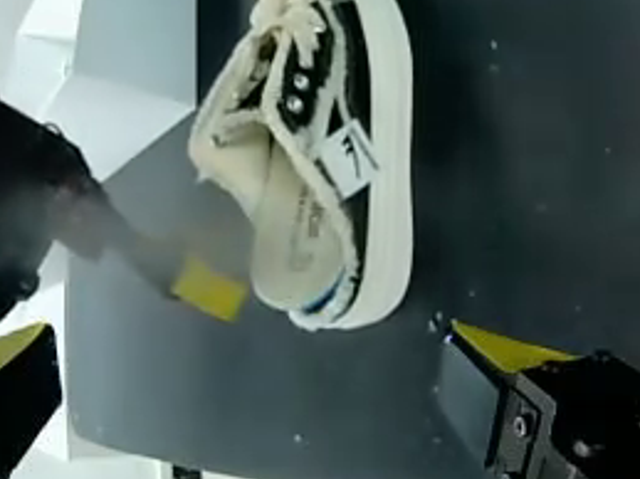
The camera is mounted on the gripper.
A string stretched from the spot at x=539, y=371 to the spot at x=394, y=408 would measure 24.3 cm.
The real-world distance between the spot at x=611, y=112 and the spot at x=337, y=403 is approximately 24.3 cm.
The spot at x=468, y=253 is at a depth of 28.6 cm.
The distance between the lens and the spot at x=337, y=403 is 34.1 cm.
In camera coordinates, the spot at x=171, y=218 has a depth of 52.7 cm.
